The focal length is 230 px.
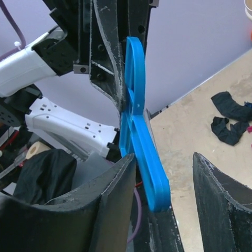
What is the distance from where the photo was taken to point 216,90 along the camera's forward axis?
66.3cm

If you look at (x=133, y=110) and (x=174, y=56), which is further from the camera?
(x=174, y=56)

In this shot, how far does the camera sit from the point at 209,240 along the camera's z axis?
88mm

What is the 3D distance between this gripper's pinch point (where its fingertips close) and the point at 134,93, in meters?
0.058

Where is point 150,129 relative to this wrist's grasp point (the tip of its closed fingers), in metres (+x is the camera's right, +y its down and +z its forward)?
(0.062, -0.015, 0.618)

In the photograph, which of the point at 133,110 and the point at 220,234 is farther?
the point at 133,110

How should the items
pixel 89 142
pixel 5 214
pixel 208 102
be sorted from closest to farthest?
pixel 5 214
pixel 89 142
pixel 208 102

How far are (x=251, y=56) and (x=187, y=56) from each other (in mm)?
203

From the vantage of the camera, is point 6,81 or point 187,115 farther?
point 187,115

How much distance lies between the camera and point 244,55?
0.683 meters

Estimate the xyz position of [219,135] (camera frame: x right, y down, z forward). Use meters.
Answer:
(0.226, 0.022, 0.523)

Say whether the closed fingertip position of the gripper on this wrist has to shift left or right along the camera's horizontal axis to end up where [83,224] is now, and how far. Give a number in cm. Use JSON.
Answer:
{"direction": "left", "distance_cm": 3.4}

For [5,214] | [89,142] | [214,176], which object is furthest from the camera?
[89,142]

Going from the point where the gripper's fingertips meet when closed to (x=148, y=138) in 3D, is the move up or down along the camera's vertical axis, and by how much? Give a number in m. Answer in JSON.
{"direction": "up", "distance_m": 0.020}

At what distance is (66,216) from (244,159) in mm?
481

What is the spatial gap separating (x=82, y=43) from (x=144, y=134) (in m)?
0.151

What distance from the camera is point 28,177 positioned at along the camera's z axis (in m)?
0.824

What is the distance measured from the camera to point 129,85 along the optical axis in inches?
7.56

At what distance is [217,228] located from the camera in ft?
0.249

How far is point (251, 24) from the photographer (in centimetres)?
69.0

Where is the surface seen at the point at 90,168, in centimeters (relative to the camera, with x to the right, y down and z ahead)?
(-11.8, 14.6, 81.8)

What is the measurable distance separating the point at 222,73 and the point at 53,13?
560mm

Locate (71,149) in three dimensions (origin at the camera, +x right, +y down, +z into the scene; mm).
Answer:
(-206, 90, 923)

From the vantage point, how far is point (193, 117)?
659 millimetres

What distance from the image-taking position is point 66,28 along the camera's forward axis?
323 millimetres

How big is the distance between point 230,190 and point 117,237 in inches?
2.15

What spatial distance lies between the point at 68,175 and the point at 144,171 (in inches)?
28.52
